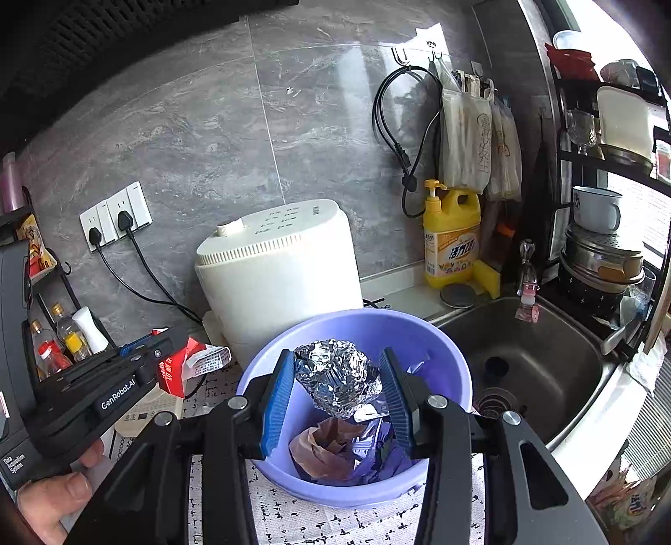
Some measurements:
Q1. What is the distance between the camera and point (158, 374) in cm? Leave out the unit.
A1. 14.6

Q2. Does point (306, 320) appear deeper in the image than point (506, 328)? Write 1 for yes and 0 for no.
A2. 0

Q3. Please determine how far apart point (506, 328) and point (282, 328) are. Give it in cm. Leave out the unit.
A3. 50.4

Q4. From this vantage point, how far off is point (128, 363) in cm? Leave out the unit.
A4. 9.8

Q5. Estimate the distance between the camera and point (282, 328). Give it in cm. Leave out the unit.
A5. 28.6

